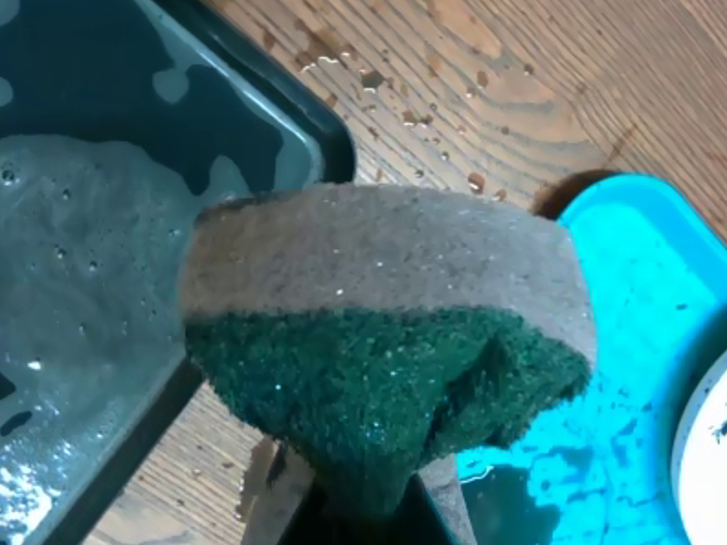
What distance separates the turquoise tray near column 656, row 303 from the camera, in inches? 13.1 inches or so.
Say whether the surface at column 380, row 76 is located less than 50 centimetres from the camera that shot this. Yes.
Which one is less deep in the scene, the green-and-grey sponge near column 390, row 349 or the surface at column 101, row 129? The green-and-grey sponge near column 390, row 349 is the nearer one.
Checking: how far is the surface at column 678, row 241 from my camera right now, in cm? I'd say 32.6 centimetres.
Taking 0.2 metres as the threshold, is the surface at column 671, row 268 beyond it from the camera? Yes.
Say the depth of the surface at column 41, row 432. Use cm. That's 25.9 centimetres.
